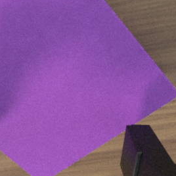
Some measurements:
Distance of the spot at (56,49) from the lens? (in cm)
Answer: 12.3 cm, roughly.
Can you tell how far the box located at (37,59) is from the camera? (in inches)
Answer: 4.9 in or so.
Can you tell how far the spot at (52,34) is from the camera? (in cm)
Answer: Roughly 12.0 cm from the viewpoint.
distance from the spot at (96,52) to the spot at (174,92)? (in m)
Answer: Approximately 0.042 m.
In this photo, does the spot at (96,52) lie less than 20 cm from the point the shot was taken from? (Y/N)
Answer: Y.
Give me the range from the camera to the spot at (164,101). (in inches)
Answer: The camera is 5.7 in from the spot at (164,101).
